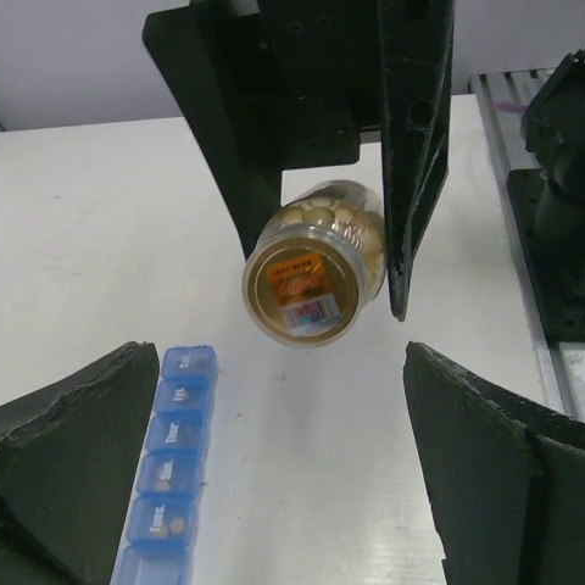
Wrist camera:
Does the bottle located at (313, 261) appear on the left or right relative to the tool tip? right
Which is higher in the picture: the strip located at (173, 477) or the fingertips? the fingertips
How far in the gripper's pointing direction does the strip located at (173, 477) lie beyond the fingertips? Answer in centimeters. 2.6 cm
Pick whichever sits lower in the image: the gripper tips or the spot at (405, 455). the spot at (405, 455)
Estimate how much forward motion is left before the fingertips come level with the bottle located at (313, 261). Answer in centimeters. 2.1 cm
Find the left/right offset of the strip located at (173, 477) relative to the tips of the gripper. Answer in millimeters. left 68 mm
